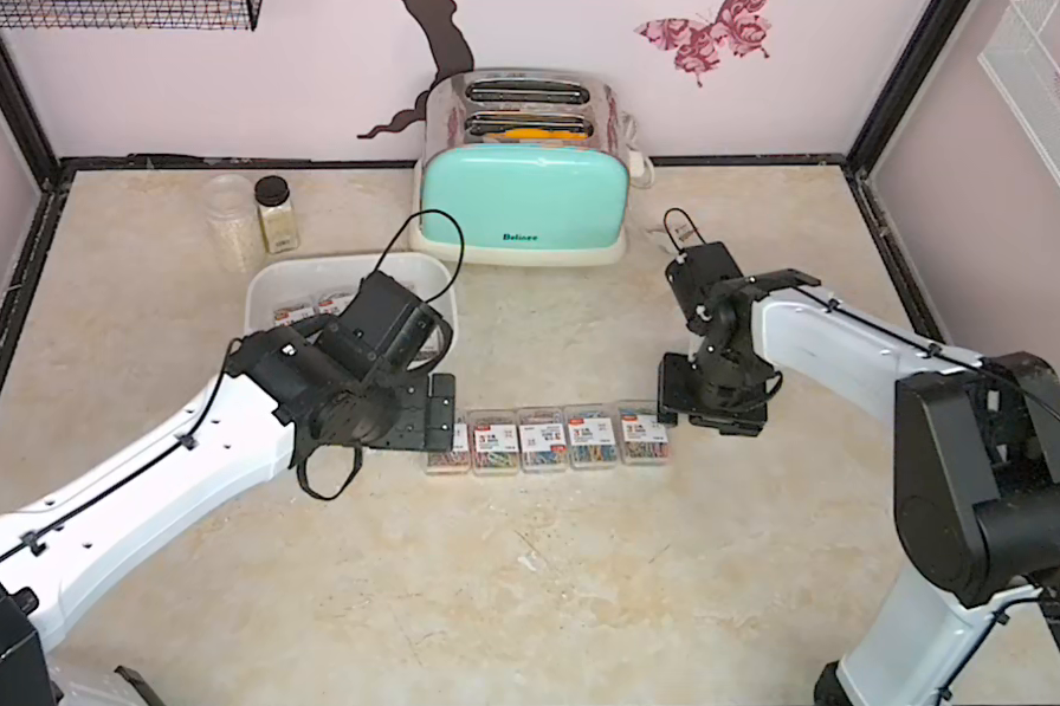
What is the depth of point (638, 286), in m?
1.105
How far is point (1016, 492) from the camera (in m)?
0.500
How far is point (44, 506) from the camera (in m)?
0.458
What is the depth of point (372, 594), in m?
0.857
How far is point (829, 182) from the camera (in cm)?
121.7
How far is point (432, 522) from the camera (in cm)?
90.7
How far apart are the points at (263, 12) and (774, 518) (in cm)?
76.3
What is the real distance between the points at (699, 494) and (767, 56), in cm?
58.9
